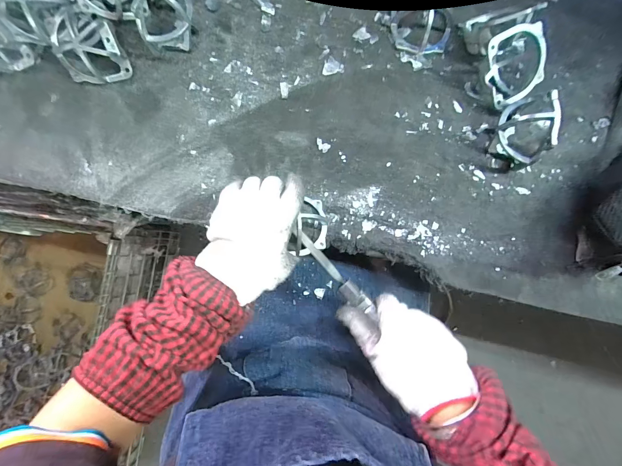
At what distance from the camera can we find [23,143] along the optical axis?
0.404 metres

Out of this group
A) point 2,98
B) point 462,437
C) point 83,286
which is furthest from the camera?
point 83,286

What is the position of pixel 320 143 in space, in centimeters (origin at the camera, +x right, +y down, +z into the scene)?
(1.3, -12.1, 41.1)

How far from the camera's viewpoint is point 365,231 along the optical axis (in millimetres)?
407

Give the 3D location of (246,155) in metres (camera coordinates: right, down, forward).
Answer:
(-0.088, -0.105, 0.412)

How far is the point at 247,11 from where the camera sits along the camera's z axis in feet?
1.381

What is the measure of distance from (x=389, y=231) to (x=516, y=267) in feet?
0.571

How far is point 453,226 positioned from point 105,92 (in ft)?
1.632

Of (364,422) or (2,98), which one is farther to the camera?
(2,98)

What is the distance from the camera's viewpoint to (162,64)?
1.344 ft

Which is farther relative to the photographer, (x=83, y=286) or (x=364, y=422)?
(x=83, y=286)

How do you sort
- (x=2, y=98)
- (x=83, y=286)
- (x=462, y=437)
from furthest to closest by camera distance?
1. (x=83, y=286)
2. (x=2, y=98)
3. (x=462, y=437)

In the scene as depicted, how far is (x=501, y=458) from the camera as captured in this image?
25.3cm

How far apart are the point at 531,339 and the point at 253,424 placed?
1.396m

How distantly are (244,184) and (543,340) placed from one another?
1.368m

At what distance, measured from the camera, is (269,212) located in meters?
0.339

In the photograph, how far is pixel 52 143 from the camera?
404mm

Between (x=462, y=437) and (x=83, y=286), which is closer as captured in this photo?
(x=462, y=437)

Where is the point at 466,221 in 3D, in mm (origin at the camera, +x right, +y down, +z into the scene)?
(207, -15, 405)

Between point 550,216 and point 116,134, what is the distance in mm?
588

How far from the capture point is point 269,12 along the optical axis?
423mm

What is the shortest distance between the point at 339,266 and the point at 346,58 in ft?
0.981

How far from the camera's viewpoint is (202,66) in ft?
1.344
